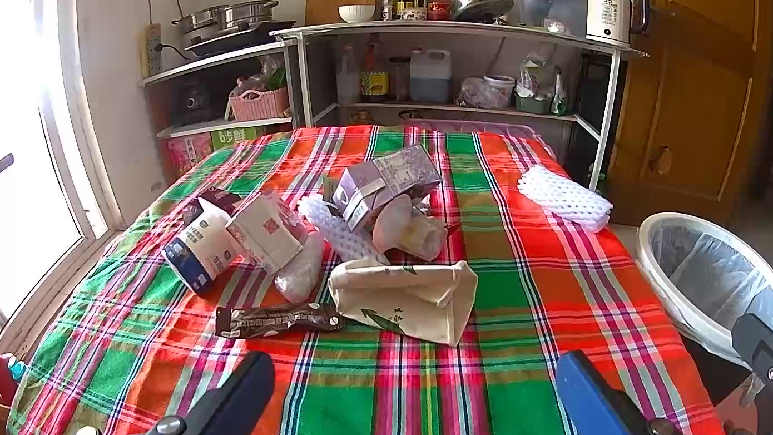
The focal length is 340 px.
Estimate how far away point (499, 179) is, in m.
0.407
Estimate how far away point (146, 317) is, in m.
0.221
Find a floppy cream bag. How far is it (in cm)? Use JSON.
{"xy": [404, 296], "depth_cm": 22.2}
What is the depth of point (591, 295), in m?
0.248
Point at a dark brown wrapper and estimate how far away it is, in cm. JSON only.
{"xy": [277, 318], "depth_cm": 22.0}
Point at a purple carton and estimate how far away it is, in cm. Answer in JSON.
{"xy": [386, 189], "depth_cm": 23.5}
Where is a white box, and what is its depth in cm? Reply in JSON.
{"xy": [266, 234], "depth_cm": 22.2}
